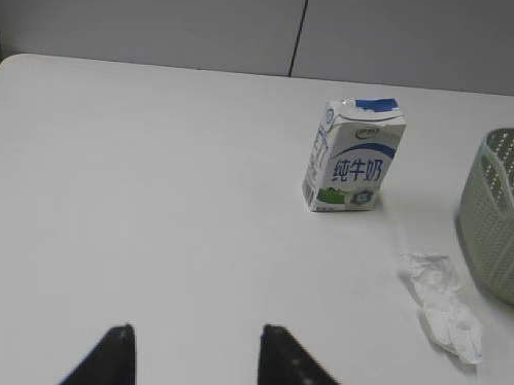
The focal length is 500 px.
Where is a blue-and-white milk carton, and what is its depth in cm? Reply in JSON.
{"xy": [352, 154], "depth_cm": 46.8}
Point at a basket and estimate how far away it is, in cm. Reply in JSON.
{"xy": [491, 224], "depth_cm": 42.5}
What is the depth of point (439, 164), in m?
0.586
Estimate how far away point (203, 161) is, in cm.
56.8
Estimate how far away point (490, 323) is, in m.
0.434
